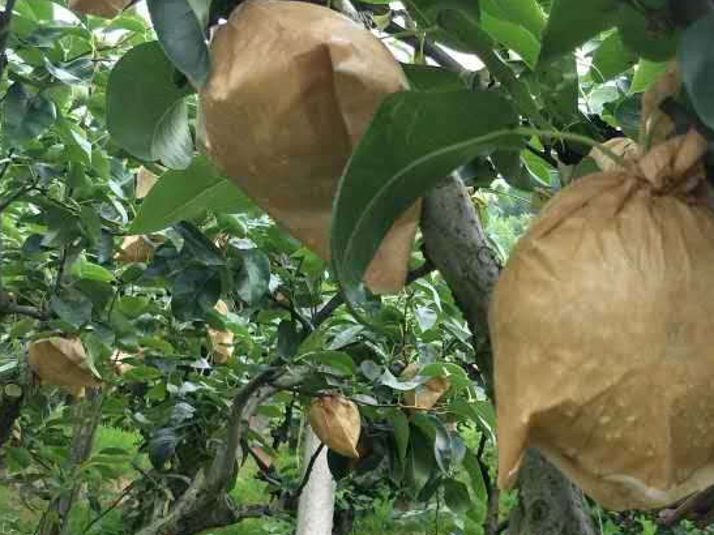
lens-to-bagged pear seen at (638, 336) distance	105.7 cm.
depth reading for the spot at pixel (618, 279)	106.9 cm.
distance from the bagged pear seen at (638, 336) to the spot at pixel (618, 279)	3.2 cm.
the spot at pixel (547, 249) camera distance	109.8 cm.
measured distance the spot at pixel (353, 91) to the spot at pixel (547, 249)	18.1 cm.
